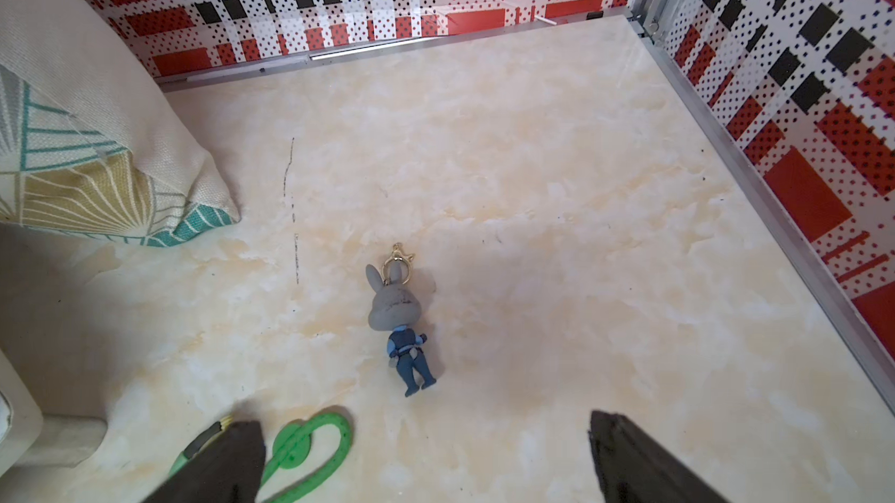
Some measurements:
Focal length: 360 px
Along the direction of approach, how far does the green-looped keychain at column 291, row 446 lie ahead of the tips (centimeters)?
7.9 centimeters
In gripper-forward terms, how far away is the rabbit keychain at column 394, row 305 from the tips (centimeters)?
12.4 centimeters
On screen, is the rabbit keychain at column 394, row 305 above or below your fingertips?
above
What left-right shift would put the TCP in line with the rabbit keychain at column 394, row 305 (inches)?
left: 0.8 inches
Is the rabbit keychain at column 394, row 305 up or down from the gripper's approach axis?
down
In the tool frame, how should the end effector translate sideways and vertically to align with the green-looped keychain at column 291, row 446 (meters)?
left: 0.082 meters, down: 0.111 meters
